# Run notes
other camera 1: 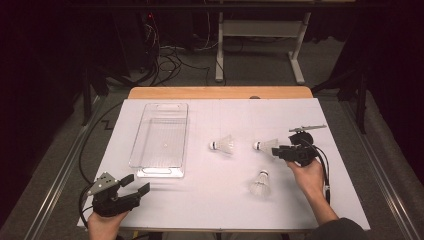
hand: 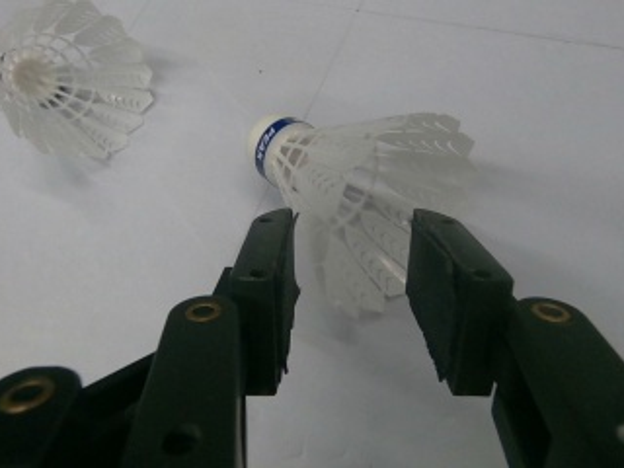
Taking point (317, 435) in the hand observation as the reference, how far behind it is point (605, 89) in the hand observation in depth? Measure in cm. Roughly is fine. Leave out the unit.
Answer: 2
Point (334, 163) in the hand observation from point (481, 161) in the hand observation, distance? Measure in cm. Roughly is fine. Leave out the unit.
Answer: 6
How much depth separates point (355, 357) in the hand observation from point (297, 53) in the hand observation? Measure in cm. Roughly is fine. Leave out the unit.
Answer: 5
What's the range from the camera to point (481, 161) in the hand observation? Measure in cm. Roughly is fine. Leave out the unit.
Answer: 16
